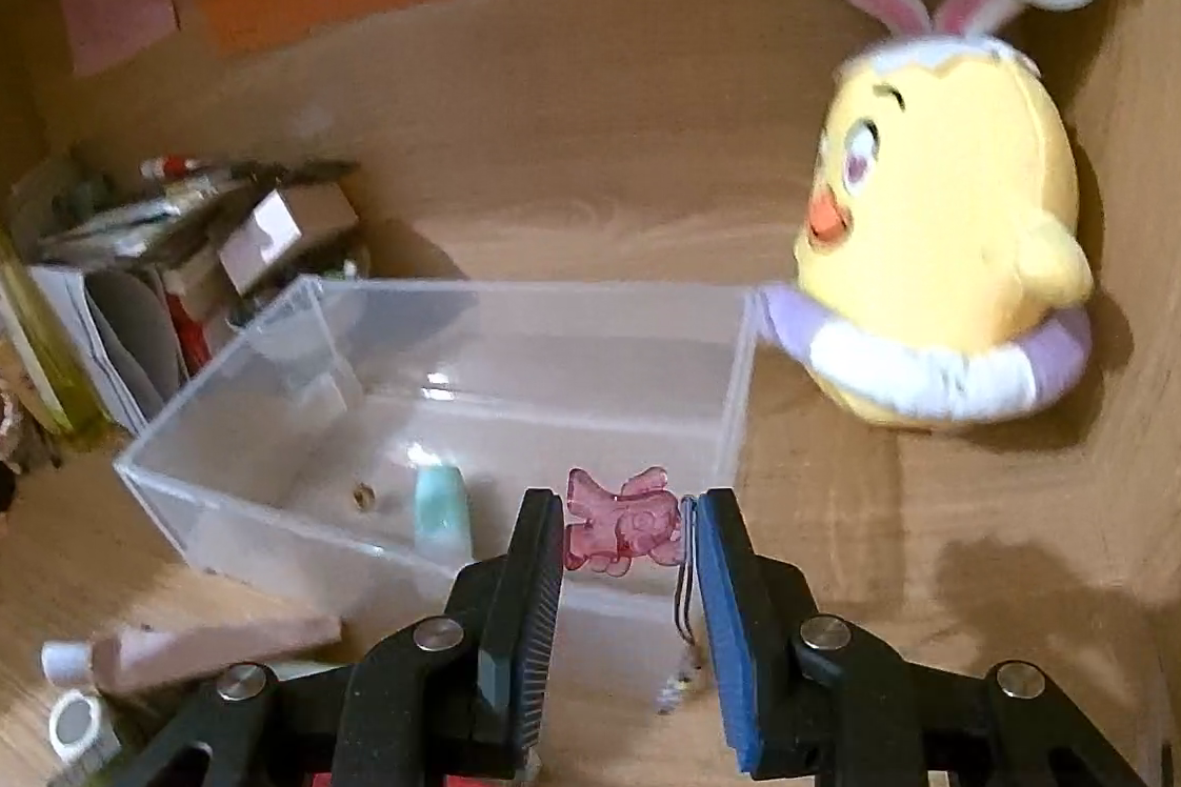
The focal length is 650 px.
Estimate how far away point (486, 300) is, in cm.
31.4
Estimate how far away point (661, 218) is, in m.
0.40
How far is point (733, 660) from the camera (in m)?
0.08
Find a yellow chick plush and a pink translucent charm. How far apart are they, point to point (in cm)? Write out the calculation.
Yellow chick plush: at (940, 220), depth: about 21.7 cm
Pink translucent charm: at (631, 524), depth: about 13.0 cm
Gap across the image: about 14.3 cm
Depth gap = 21.7 - 13.0 = 8.7 cm
Straight-line distance = sqrt(gap across the image^2 + depth gap^2) = sqrt(14.3^2 + 8.7^2) = 16.7 cm
